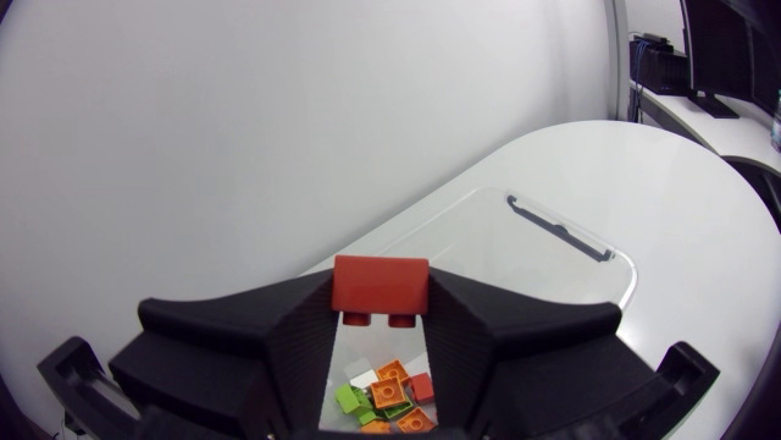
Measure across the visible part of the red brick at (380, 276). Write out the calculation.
True size ≈ 1.9 cm
Endpoints: (379, 313), (381, 256)
Size in pixels = √((381 - 379)² + (313 - 256)²) = 57 px
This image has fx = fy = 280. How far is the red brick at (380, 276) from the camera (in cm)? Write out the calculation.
Depth = focal length × true size / size in pixels = 280 × 1.9 / 57 = 9.3 cm
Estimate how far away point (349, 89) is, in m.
0.430
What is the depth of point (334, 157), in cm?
46.5
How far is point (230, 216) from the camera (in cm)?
40.7
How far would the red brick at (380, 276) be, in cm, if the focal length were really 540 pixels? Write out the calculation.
Depth = focal length × true size / size in pixels = 540 × 1.9 / 57 = 18.0 cm
